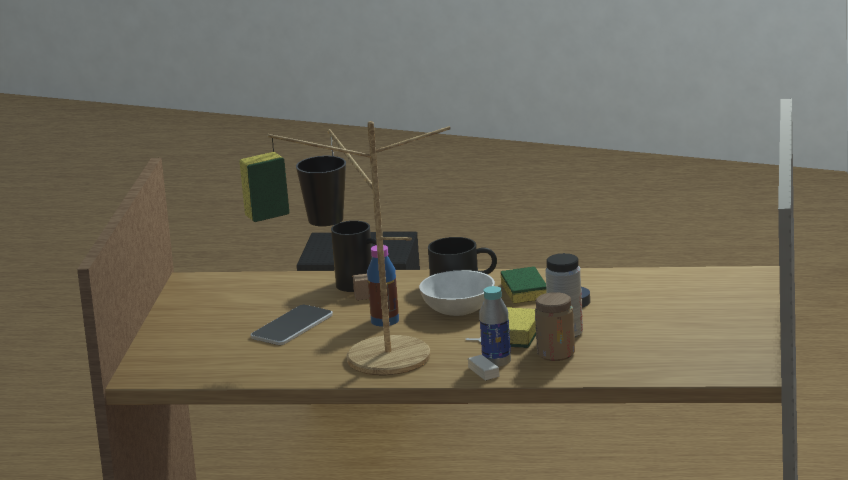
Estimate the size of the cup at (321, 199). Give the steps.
True size ≈ 12.6 cm
Endpoints: (321, 156), (321, 225)
Apparent size = 225 - 156 = 69 px
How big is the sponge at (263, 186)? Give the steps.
True size ≈ 10.6 cm
Endpoints: (261, 155), (267, 218)
Apparent size = sqrt((267 - 261)^2 + (218 - 155)^2) = 63 px
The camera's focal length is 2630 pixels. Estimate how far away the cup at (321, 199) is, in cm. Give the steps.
Depth = focal length * true size / apparent size = 2630 * 12.6 / 69 = 480.3 cm
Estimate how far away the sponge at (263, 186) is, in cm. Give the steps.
Depth = focal length * true size / apparent size = 2630 * 10.6 / 63 = 442.5 cm
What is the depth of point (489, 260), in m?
7.388
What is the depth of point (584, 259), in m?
7.349
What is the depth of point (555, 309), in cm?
450.0
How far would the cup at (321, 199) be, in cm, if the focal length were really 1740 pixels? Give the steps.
Depth = focal length * true size / apparent size = 1740 * 12.6 / 69 = 317.7 cm
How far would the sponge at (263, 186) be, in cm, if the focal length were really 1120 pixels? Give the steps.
Depth = focal length * true size / apparent size = 1120 * 10.6 / 63 = 188.4 cm
